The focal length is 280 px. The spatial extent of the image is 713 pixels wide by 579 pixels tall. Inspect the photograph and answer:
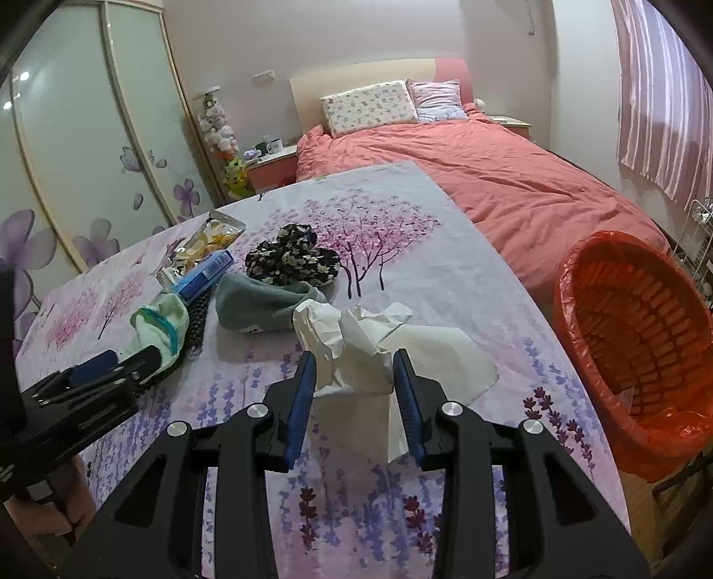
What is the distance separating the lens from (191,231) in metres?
0.408

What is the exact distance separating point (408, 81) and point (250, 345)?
7.336ft

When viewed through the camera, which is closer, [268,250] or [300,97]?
[268,250]

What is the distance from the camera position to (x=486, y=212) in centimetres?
73.9

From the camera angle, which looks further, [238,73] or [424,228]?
[238,73]

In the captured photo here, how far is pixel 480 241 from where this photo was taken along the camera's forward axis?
0.244 meters

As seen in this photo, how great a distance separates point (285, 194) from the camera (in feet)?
1.381

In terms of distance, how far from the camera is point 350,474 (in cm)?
12.7

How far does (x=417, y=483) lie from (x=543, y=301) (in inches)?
22.97

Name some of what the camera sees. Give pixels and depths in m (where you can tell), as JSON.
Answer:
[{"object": "bed", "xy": [446, 276], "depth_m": 0.220}, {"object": "orange waste basket", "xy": [633, 338]}, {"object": "crumpled white tissue", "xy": [352, 352], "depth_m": 0.110}]

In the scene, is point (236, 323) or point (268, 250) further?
point (268, 250)

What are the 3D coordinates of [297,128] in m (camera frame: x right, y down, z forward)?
(-0.479, -1.299, 1.900)

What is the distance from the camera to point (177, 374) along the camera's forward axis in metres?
0.195

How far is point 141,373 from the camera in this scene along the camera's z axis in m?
0.130

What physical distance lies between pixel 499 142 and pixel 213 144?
6.547 feet

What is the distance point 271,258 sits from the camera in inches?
8.85

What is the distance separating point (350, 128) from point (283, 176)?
23.22 inches

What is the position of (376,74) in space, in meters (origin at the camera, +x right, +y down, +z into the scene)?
(0.148, -1.637, 1.608)
